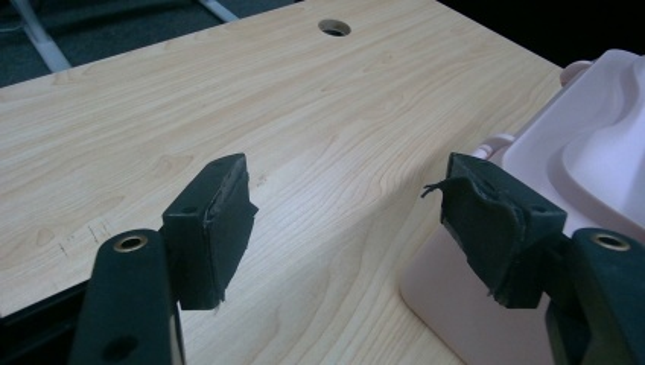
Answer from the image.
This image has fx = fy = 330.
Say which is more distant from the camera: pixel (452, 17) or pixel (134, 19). pixel (134, 19)
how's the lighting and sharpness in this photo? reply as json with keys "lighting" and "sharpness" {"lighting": "fairly dim indoor light, with a very dark upper right corner", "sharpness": "a bit soft and grainy, but the main things are easy to make out"}
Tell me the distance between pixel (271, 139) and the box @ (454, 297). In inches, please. 8.7
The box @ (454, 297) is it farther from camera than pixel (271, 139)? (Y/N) N.
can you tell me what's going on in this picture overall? a dark two-fingered gripper with worn, peeling pads is held open above a light wood-grain tabletop. a pale pink plastic container sits on the right, partly behind one of the fingers. there's a round hole near the far edge of the table, and some dark floor with pale metal legs shows at the top left.
